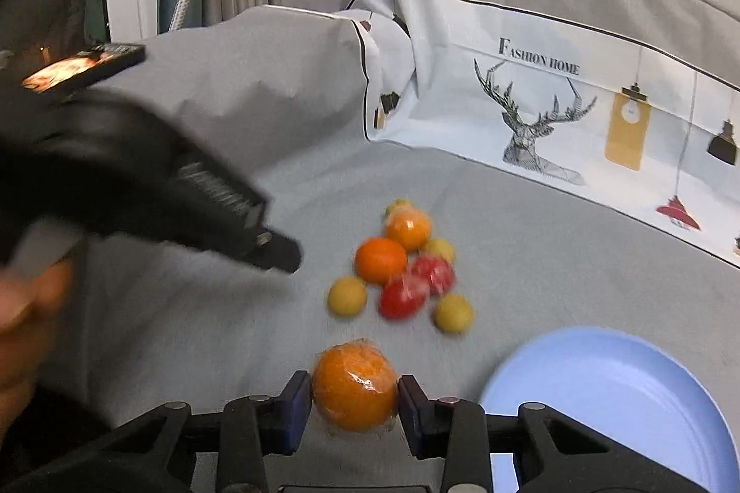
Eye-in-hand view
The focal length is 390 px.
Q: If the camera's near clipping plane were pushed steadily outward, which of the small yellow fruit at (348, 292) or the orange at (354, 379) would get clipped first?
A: the orange
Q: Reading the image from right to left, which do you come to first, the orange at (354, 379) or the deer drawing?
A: the deer drawing
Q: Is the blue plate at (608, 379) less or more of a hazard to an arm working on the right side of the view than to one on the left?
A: more
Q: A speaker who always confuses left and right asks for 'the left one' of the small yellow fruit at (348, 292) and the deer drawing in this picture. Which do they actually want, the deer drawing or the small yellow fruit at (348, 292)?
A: the deer drawing
